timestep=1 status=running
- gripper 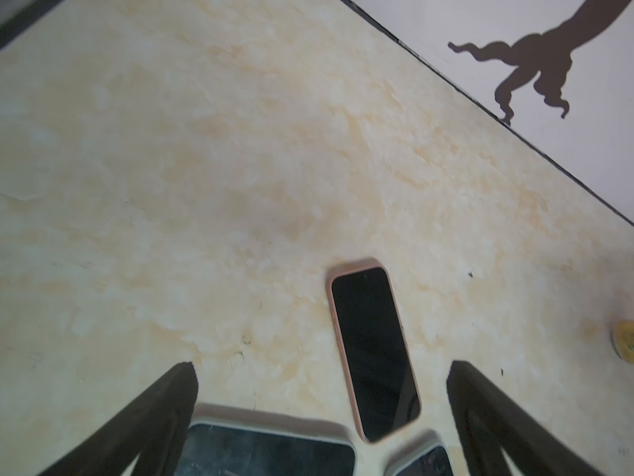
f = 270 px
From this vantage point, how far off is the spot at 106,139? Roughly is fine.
24cm.

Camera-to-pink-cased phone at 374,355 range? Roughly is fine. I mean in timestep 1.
28cm.

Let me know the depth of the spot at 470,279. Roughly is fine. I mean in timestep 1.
36cm.

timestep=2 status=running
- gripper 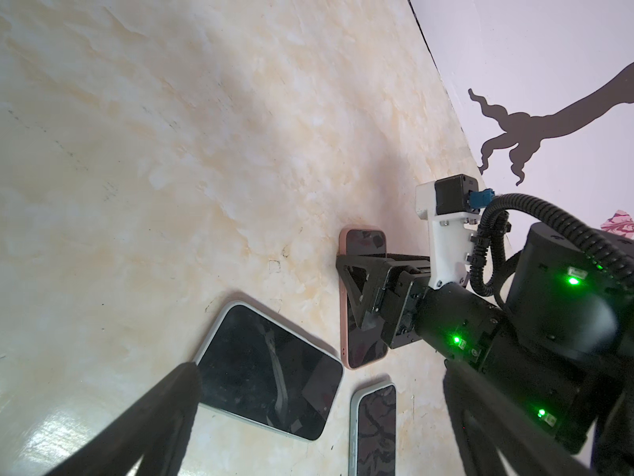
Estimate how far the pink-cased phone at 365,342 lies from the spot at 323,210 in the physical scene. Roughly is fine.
15cm.

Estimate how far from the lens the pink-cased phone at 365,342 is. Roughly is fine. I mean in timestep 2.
32cm.

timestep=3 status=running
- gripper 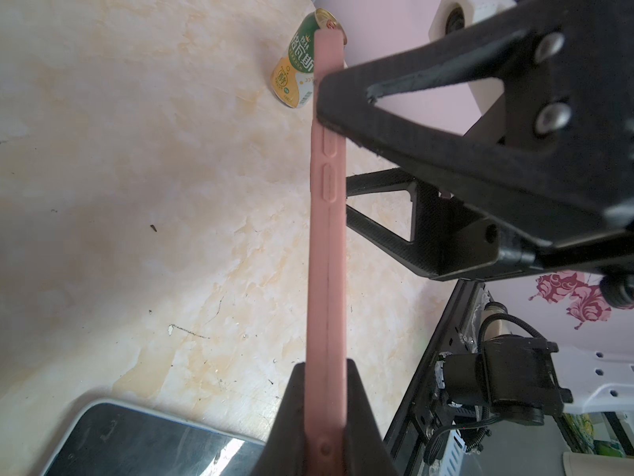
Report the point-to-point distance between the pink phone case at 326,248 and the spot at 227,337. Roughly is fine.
21cm.

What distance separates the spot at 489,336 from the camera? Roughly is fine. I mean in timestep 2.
19cm.

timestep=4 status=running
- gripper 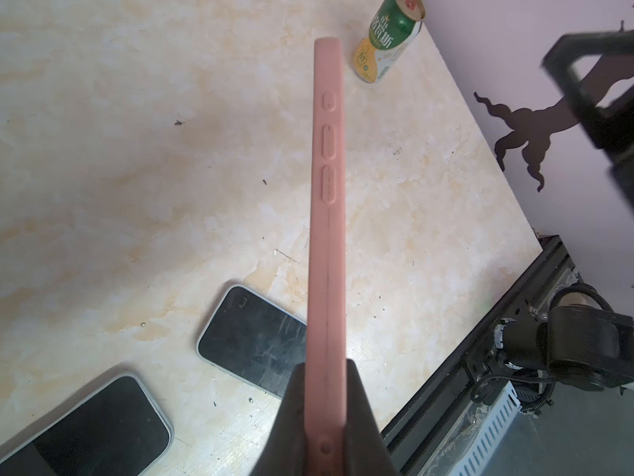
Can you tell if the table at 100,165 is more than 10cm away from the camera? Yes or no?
Yes.

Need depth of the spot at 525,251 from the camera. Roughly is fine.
53cm.

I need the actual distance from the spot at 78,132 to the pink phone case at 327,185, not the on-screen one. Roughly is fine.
31cm.

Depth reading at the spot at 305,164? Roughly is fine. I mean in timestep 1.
31cm.

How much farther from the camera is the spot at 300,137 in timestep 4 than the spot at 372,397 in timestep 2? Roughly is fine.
6cm.

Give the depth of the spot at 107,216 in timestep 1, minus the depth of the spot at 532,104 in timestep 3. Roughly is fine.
15cm.

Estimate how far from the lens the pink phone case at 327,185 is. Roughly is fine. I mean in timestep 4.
8cm.

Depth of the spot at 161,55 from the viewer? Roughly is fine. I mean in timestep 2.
20cm.

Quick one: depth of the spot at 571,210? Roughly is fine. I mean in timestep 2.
61cm.

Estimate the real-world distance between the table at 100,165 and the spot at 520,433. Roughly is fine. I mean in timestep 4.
64cm.

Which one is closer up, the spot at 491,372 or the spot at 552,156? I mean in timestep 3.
The spot at 552,156.

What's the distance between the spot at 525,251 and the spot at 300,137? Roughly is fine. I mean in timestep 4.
49cm.

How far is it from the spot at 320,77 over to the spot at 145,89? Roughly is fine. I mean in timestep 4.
30cm.

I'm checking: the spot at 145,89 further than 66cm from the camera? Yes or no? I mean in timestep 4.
No.

